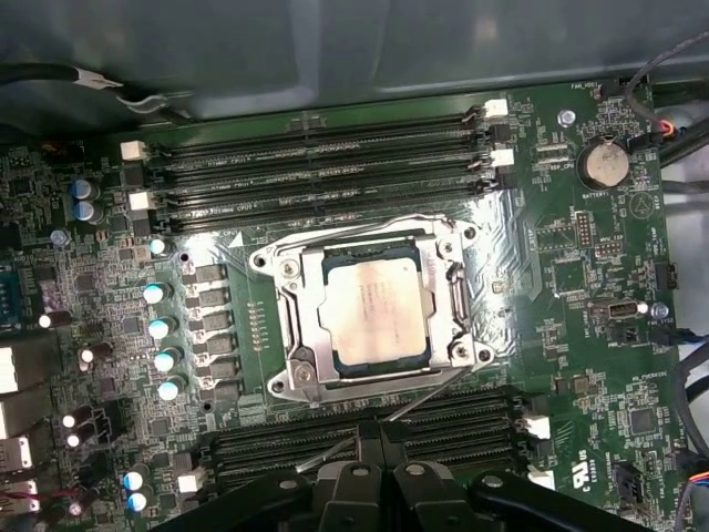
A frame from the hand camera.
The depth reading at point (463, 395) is 7.8 in.
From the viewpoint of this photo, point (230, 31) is 5.2 in away.
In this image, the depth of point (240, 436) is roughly 7.5 in.
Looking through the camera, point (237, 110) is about 7.4 in away.
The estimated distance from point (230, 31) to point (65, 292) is 5.1 in.
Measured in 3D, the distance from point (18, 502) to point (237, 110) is 7.1 in.
